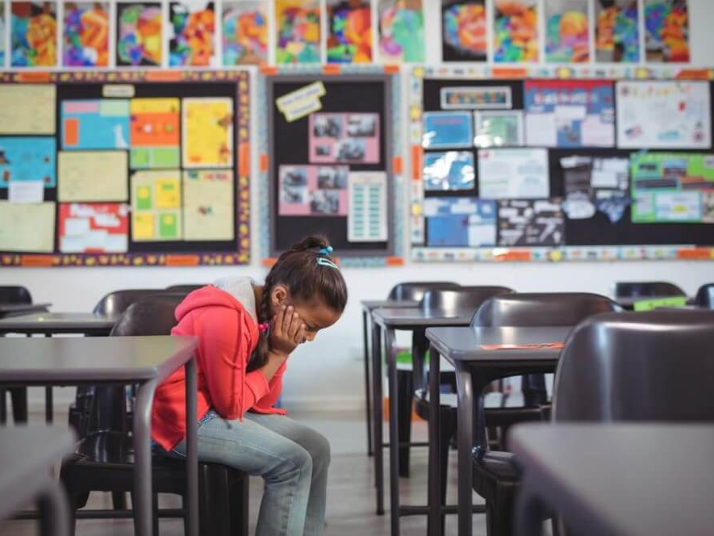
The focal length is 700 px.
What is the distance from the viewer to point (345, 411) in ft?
13.7

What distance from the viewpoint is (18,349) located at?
1.27 metres

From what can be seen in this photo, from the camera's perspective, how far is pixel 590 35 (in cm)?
424

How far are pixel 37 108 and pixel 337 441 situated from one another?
263 cm

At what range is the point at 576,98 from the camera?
4.22 meters

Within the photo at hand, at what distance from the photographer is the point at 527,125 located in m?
4.21

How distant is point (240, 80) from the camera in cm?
410

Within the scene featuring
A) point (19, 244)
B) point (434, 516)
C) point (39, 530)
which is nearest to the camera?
point (39, 530)

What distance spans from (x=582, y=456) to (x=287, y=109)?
3.83 metres

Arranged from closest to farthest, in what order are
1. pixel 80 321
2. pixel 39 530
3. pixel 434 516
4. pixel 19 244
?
pixel 39 530 → pixel 434 516 → pixel 80 321 → pixel 19 244

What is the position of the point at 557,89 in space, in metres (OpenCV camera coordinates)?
(1.20, -1.07, 4.22)

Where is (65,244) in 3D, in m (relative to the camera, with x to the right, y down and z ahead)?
(-1.72, -0.14, 4.07)

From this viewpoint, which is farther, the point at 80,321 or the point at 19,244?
the point at 19,244

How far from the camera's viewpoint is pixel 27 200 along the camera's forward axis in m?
4.06

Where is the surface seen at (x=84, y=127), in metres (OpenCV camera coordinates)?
(-1.62, -0.83, 4.09)

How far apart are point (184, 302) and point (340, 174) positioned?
8.78 ft

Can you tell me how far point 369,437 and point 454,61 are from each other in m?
2.32

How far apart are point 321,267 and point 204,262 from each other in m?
2.64

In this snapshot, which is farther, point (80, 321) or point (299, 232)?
point (299, 232)

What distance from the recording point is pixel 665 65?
13.9ft

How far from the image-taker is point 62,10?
13.4 feet

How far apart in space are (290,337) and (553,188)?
9.82 ft
